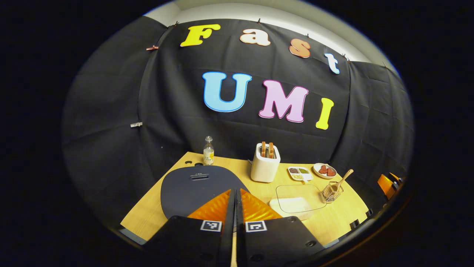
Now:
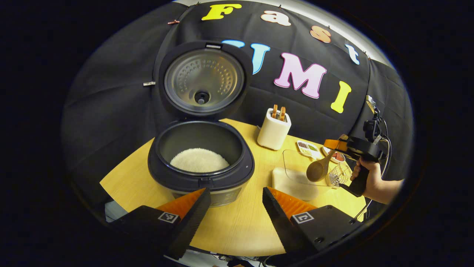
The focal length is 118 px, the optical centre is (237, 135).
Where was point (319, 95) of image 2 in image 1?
[304, 118]
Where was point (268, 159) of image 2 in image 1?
[263, 192]
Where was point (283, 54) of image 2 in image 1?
[265, 82]
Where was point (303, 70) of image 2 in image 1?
[286, 96]
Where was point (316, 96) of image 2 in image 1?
[300, 120]
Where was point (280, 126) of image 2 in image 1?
[270, 163]
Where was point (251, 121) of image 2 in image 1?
[241, 155]
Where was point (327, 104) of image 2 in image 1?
[312, 124]
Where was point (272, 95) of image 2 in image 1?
[258, 127]
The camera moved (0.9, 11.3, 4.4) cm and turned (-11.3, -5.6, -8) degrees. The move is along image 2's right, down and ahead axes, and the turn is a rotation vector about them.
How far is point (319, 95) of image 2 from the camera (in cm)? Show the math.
Match in image 1: (304, 118)
Lens distortion: too large to triangulate
Depth by eye ≈ 66.3 cm
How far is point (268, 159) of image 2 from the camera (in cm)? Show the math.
Match in image 1: (263, 192)
Lens distortion: too large to triangulate
Depth by eye ≈ 49.1 cm
